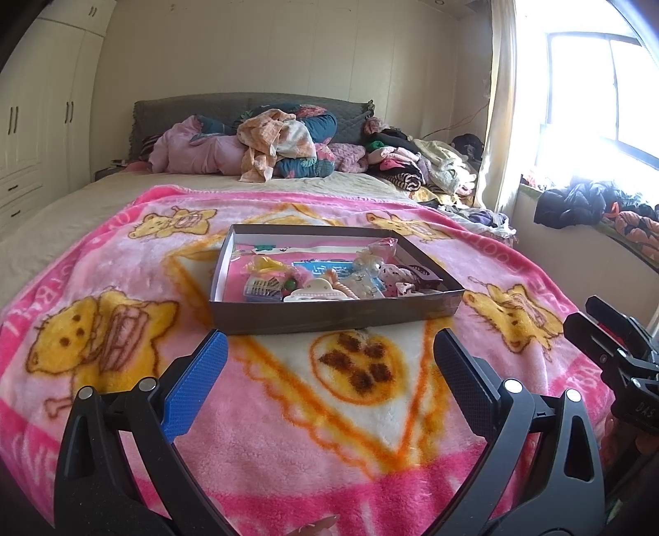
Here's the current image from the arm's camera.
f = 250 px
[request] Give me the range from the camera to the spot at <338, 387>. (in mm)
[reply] Estimated at 197 mm.
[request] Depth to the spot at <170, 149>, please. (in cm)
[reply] I'd say 121.2 cm.
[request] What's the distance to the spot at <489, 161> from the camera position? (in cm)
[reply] It's about 154.7 cm away.
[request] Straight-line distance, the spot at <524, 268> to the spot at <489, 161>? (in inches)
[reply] Looks like 61.3 in.
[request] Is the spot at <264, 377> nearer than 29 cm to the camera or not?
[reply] Yes
